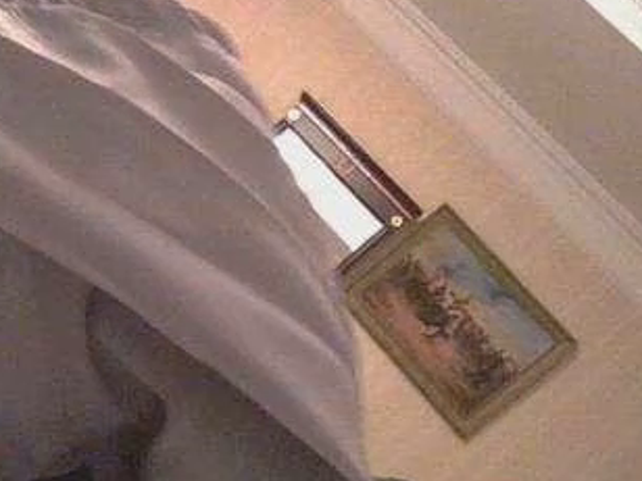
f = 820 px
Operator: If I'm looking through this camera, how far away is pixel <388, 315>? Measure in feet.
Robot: 12.0
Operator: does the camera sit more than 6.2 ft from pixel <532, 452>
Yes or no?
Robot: yes
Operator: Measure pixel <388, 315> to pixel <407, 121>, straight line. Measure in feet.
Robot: 2.9
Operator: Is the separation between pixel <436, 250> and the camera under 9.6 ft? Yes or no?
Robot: no
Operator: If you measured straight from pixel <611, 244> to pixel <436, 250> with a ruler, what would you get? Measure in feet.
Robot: 2.4
